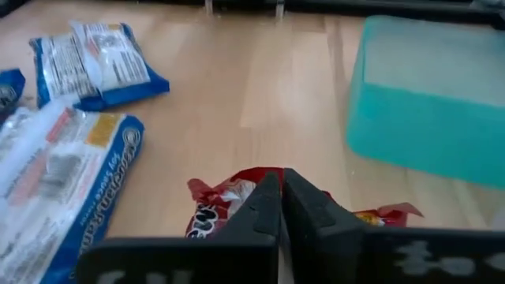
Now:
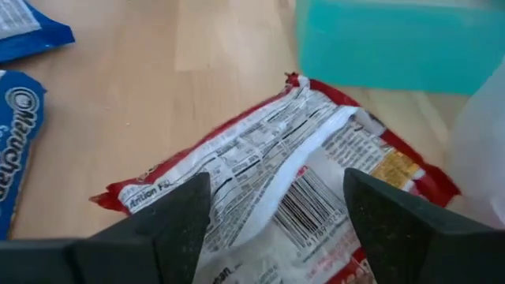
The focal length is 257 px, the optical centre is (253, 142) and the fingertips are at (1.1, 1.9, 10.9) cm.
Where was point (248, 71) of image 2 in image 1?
[299, 134]
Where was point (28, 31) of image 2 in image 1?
[142, 82]
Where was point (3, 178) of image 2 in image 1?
[110, 193]
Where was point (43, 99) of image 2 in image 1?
[142, 135]
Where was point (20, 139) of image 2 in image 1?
[124, 165]
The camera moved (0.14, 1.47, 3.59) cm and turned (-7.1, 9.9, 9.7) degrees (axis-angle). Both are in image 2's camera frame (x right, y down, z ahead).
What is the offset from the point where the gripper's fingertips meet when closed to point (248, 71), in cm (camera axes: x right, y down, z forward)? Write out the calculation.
Match in image 1: (299, 134)
Lens distortion: small
With the camera's turn undone = (299, 134) rotated by (7.1, -9.9, -9.7) degrees = (250, 98)
Shift in y = 98 - 71 = 27 px
Pixels from centre = 98 - 142 = -44 px
Depth = (focal length · move down - pixels from centre · move ahead) / shift = (257 · 1.47 - (-44) · 3.59) / 27 = (377.79 - (-157.96)) / 27 = 535.75 / 27 = 19.8 cm
Right of the camera = (x - centre x) · depth / focal length = (248 - 253) · 19.8 / 257 = -0.4 cm
Down from the camera = (y - centre y) · depth / focal length = (71 - 142) · 19.8 / 257 = -5.5 cm
From the fingertips = (right, down, depth) - fingertips = (-0.4, -5.5, 19.8) - (1.1, 1.9, 10.9) = (-1.5, -7.4, 8.9) cm
Would closing now pinch that exact spot? no
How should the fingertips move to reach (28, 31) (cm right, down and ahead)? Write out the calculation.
Match in image 1: (142, 82)
Lens distortion: small
With the camera's turn undone = (142, 82) rotated by (7.1, -9.9, -9.7) degrees = (66, 66)
Shift in x = 66 - 28 = 38 px
Pixels from centre = 66 - 253 = -187 px
Depth = (focal length · move right - pixels from centre · move ahead) / shift = (257 · 0.14 - (-187) · 3.59) / 38 = (35.98 - (-671.33)) / 38 = 707.31 / 38 = 18.6 cm
Right of the camera ≈ -16.5 cm
Down from the camera ≈ -8.2 cm
From the fingertips = (right, down, depth) - fingertips = (-16.5, -8.2, 18.6) - (1.1, 1.9, 10.9) = (-17.6, -10.1, 7.7) cm
Would closing now pinch that exact spot? no
